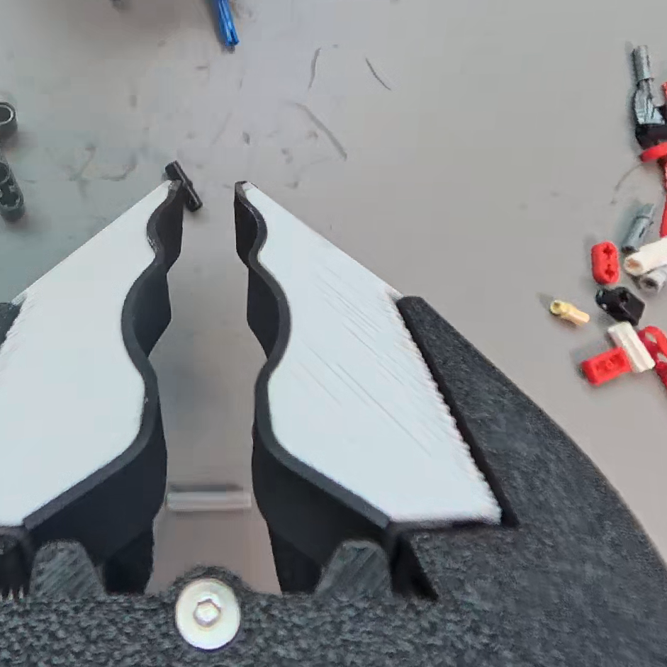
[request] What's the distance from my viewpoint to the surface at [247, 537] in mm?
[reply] 168
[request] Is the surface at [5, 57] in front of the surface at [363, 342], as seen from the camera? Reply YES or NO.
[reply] NO.
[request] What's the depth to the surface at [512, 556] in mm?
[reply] 70
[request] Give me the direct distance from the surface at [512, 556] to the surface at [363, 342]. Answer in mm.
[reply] 34
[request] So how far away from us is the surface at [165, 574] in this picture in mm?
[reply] 157
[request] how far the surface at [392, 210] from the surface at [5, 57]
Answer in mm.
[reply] 134
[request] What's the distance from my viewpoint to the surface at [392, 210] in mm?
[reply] 199
